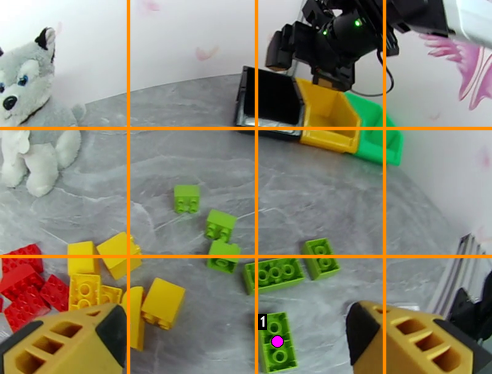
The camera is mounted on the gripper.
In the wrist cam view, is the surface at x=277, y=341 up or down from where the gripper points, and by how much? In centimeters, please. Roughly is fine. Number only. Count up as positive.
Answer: -15
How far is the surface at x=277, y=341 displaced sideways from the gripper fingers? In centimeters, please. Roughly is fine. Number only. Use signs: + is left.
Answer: -4
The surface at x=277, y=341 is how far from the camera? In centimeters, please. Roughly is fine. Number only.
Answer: 23
